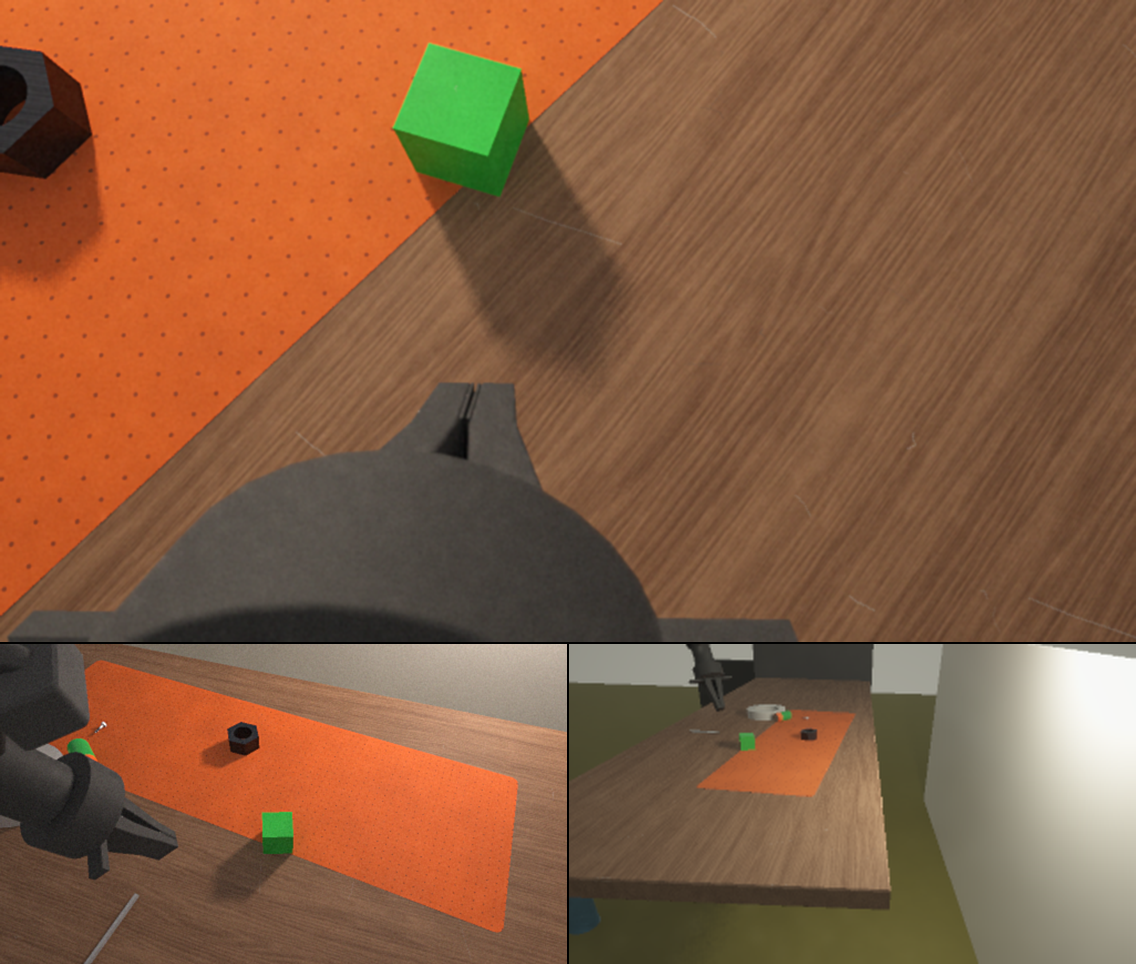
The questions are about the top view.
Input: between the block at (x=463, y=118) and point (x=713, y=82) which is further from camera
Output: Point (x=713, y=82)
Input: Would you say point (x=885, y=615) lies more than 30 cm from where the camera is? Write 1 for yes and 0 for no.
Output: 0
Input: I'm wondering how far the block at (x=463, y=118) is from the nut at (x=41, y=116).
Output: 14.4 cm
